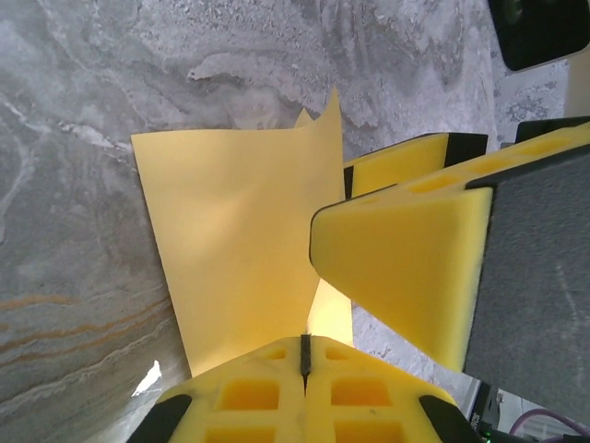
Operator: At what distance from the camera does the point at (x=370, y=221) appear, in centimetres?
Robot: About 8 centimetres.
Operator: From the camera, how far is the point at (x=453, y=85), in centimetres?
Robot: Maybe 32 centimetres.
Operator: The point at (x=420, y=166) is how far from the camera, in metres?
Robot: I'd estimate 0.14 metres.
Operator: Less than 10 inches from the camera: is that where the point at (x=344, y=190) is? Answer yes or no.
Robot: Yes
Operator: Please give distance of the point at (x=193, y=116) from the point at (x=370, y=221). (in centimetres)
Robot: Around 6 centimetres, point to point.
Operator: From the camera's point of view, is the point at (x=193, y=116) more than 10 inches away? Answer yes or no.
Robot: No
